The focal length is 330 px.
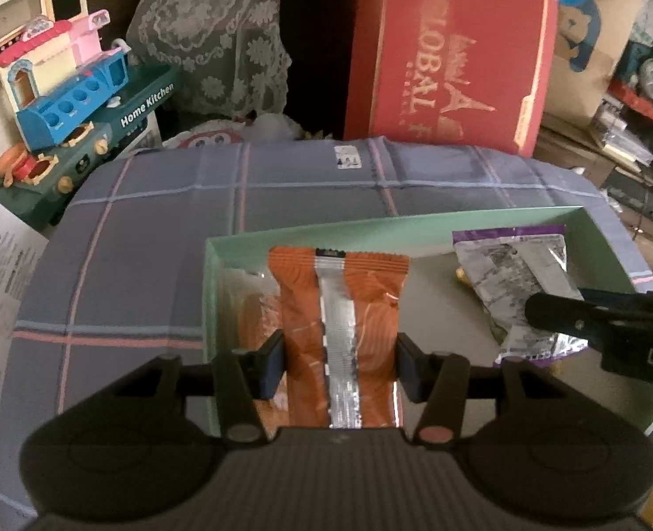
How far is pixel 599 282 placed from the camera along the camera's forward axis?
0.26 m

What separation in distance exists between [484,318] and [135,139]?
0.77m

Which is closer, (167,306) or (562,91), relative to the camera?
(167,306)

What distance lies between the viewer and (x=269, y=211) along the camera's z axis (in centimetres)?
31.4

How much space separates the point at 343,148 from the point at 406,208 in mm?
114

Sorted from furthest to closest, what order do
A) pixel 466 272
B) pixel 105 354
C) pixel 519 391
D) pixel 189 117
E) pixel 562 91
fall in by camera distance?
1. pixel 189 117
2. pixel 562 91
3. pixel 105 354
4. pixel 466 272
5. pixel 519 391

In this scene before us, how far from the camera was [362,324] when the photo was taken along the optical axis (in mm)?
137

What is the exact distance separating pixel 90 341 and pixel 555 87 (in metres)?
0.82

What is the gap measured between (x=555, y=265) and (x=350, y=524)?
0.19 metres

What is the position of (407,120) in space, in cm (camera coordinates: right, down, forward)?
(12.5, -22.7, 46.6)

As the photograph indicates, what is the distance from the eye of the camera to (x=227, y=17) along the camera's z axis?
0.59m

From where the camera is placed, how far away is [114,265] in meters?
0.26

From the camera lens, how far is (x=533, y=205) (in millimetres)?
357

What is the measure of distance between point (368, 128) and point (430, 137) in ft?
0.33

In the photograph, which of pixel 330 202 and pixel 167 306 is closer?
pixel 167 306

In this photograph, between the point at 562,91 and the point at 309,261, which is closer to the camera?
the point at 309,261

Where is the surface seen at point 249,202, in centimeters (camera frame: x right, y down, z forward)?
(-7.7, -6.2, 31.9)

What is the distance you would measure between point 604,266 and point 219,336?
1.223ft

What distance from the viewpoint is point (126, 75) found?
574 mm

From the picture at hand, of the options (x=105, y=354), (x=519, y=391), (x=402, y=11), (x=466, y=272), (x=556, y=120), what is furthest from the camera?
(x=556, y=120)

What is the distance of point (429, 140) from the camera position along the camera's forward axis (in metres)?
0.48

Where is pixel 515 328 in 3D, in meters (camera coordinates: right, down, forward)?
(0.105, 0.036, 0.159)

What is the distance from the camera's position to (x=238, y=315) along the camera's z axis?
0.693ft
